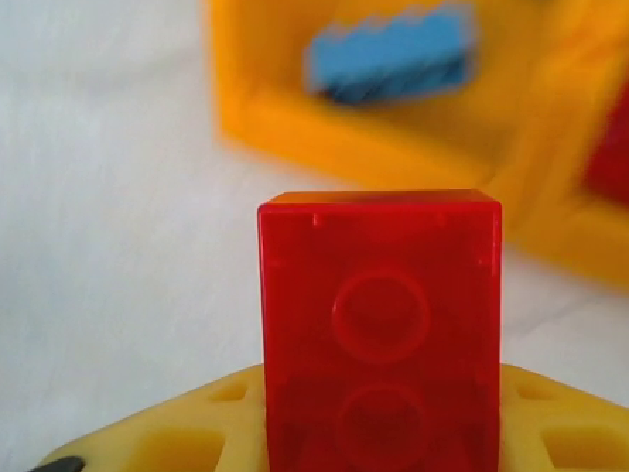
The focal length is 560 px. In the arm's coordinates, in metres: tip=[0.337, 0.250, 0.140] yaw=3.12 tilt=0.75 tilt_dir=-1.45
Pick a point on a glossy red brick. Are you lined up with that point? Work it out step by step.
Glossy red brick: pixel (380, 341)
Where the gripper would land, going straight down: (382, 396)
Gap right in the picture: about 0.004 m
Gap up in the picture: about 0.009 m
Picture right, in the arm's axes = (cos(yaw), sin(yaw)) = (cos(3.12), sin(3.12)) = (-1.000, 0.022)
Picture up, in the arm's axes = (-sin(yaw), cos(yaw)) = (-0.022, -1.000)
Move = gap right * picture right + gap up * picture up = 0.004 * (-1.000, 0.022) + 0.009 * (-0.022, -1.000) = (-0.004, -0.009) m
Target = tip + move = (0.337, 0.250) + (-0.004, -0.009) = (0.333, 0.241) m
Length of the move = sqrt((-0.004)^2 + (-0.009)^2) = 0.010 m
Lined up (within 0.02 m)? 0.010 < 0.02, so yes
